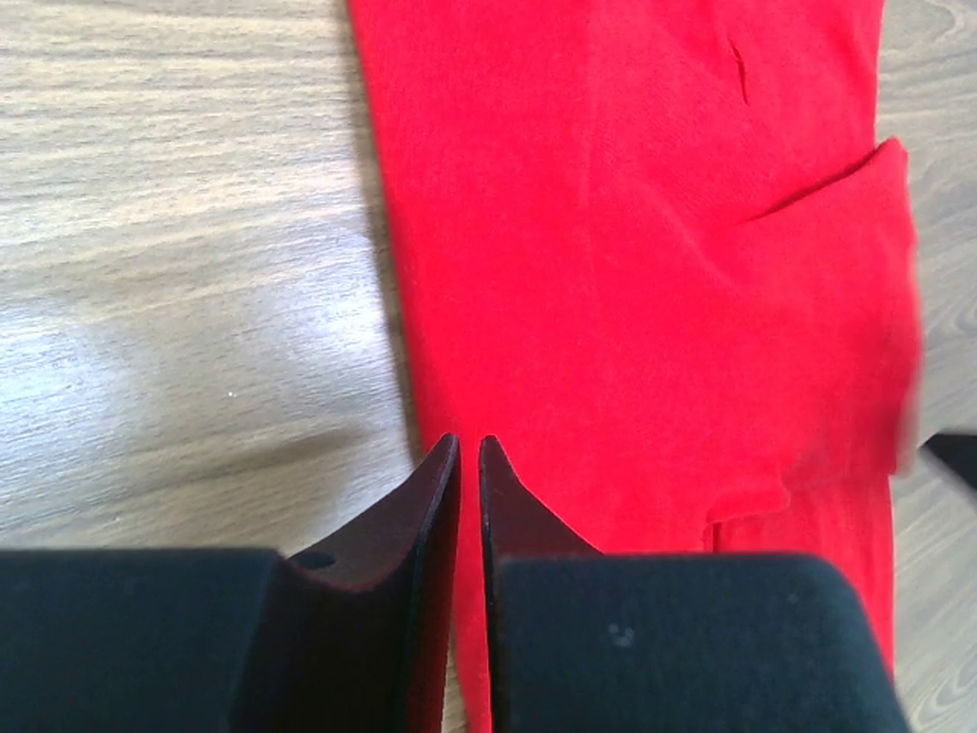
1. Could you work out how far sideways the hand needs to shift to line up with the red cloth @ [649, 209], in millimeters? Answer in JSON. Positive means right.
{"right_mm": 62}
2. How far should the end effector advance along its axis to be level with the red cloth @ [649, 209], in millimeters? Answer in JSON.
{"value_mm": 99}
